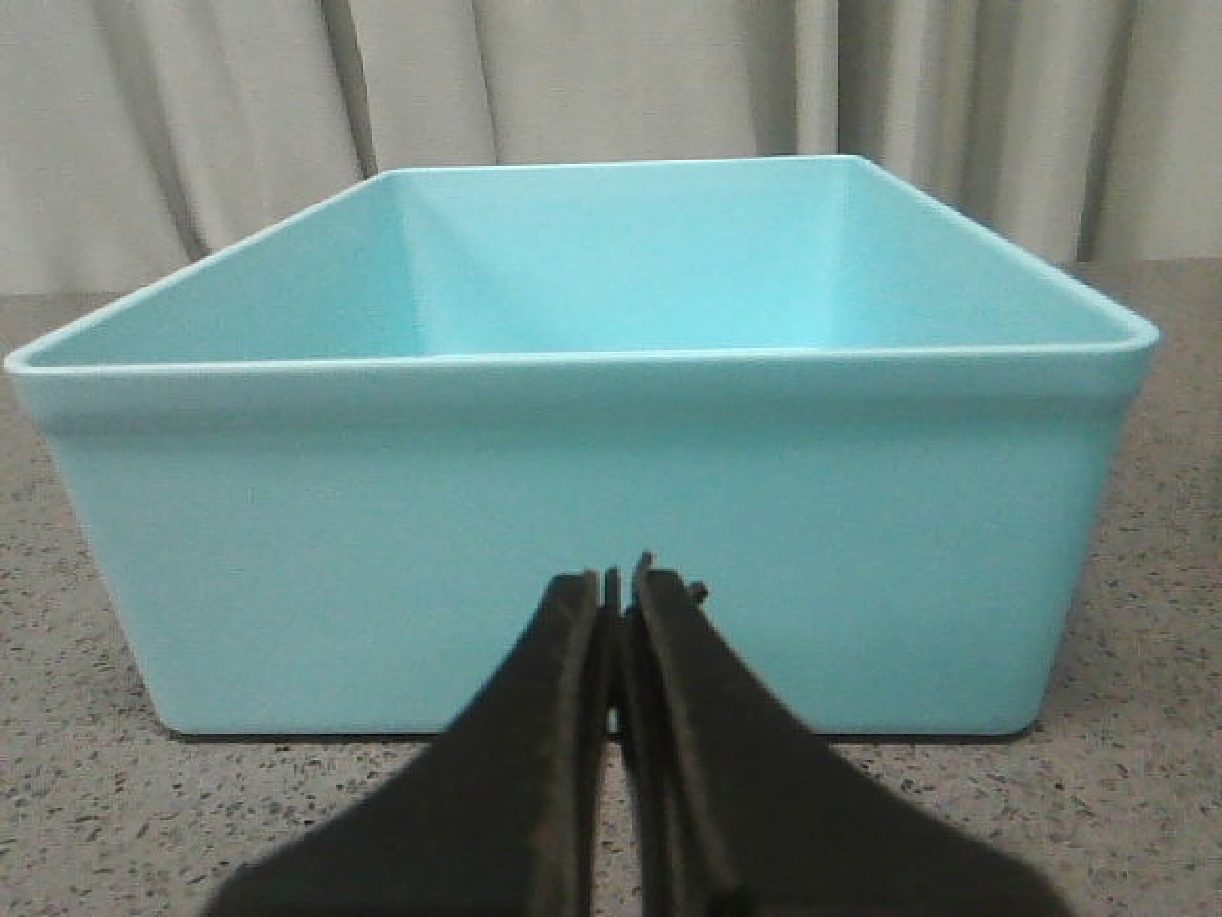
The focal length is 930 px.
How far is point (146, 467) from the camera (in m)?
0.200
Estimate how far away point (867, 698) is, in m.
0.223
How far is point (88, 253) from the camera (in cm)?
68.7
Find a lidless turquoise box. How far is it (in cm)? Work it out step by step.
Pixel: (461, 386)
Edge pixels: (50, 445), (1114, 445)
Span in pixels = 1114 - 50 = 1064 px
True span ≈ 21.9 cm
Distance from the camera = focal length × true span / span in pixels = 930 × 21.9 / 1064 = 19.1 cm
